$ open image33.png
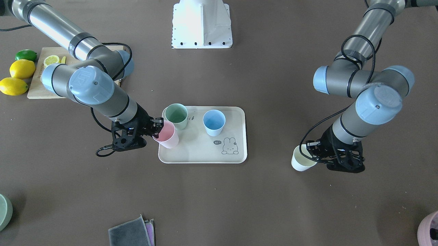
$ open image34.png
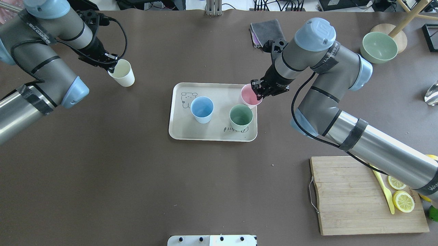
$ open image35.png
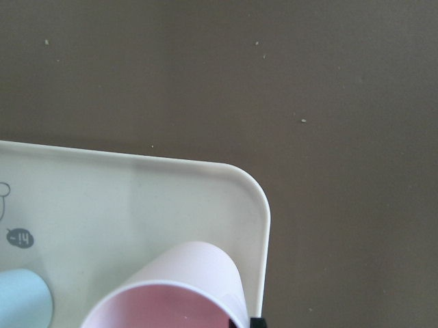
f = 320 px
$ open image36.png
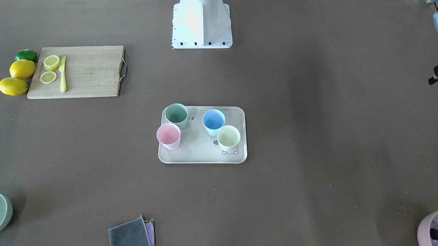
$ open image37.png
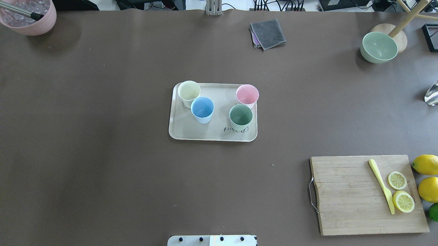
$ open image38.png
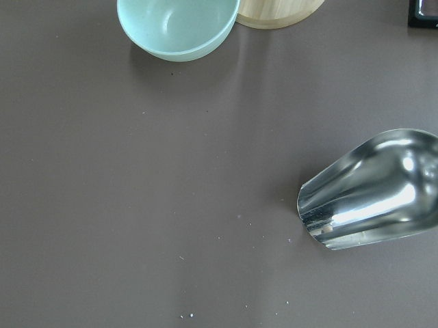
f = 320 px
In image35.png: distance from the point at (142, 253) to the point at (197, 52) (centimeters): 15
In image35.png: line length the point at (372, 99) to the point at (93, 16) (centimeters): 21
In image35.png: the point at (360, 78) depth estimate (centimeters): 20
